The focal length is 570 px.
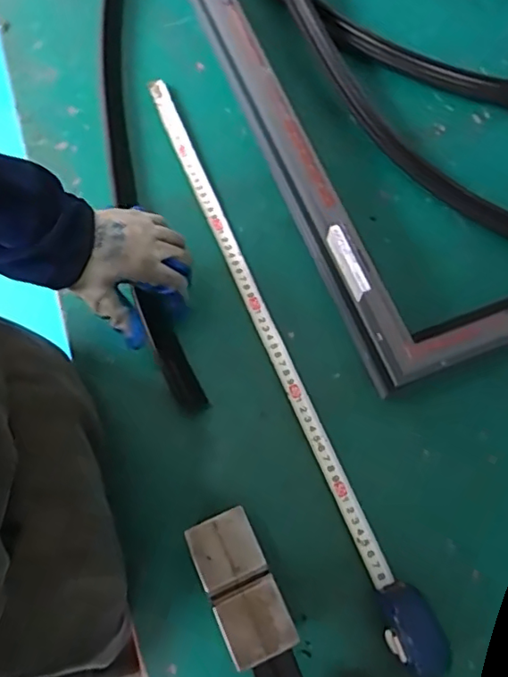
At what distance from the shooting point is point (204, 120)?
661mm

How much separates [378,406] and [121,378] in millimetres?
247

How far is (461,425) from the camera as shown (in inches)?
20.84

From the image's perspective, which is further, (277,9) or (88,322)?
(277,9)

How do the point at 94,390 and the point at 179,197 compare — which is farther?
the point at 179,197

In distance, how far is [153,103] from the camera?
66.1 cm

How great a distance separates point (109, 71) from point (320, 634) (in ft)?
2.136

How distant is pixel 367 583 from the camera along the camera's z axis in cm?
48.3

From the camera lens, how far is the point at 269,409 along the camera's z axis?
0.538 m

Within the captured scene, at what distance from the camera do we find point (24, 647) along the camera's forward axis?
1.126 feet

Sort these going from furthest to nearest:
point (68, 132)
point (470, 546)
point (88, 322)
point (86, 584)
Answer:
1. point (68, 132)
2. point (88, 322)
3. point (470, 546)
4. point (86, 584)

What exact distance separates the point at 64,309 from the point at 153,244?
5.76 inches

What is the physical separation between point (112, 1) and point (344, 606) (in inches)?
29.04

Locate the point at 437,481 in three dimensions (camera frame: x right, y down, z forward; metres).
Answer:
(0.169, 0.133, 0.523)

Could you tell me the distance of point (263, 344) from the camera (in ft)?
1.843

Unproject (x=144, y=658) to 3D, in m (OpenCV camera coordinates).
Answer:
(-0.091, 0.265, 0.461)

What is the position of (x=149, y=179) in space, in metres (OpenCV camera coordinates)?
(-0.117, -0.178, 0.637)

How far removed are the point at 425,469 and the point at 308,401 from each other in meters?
0.125

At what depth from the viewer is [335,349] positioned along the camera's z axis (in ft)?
1.808

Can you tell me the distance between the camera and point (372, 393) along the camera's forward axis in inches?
21.27

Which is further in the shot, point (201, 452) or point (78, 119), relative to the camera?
point (78, 119)

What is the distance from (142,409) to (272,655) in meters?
0.239

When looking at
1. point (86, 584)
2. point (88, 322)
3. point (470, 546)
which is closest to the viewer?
point (86, 584)
